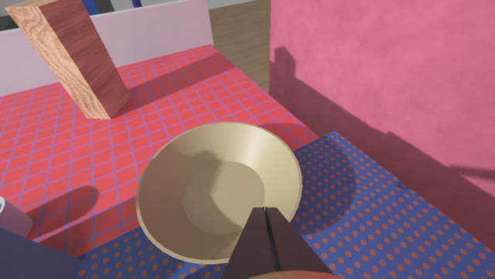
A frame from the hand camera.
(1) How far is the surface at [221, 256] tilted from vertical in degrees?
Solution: 41 degrees
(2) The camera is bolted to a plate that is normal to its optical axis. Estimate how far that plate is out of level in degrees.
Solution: 45 degrees
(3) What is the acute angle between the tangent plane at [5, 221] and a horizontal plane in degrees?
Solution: 88 degrees
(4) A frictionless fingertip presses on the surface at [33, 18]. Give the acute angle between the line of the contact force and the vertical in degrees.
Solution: 90 degrees
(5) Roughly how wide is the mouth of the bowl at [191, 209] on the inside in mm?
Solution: 168 millimetres
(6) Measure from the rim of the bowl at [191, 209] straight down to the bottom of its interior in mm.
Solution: 39 millimetres
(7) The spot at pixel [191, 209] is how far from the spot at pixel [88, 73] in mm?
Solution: 275 millimetres
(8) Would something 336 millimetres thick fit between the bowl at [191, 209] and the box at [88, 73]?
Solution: No
